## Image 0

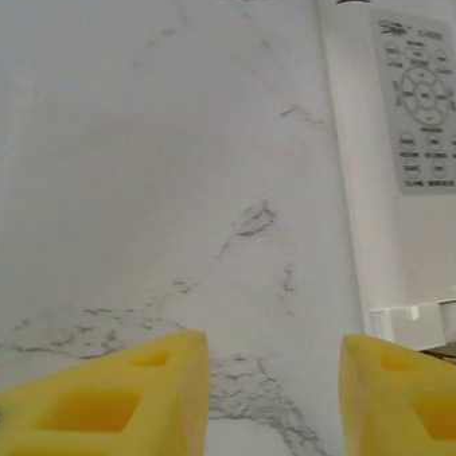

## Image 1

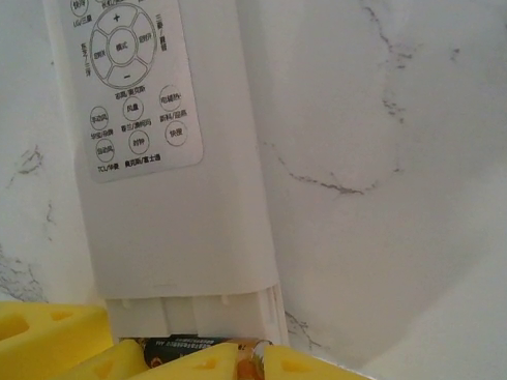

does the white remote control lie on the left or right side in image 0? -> Right
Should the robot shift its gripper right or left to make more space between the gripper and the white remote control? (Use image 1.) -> Right
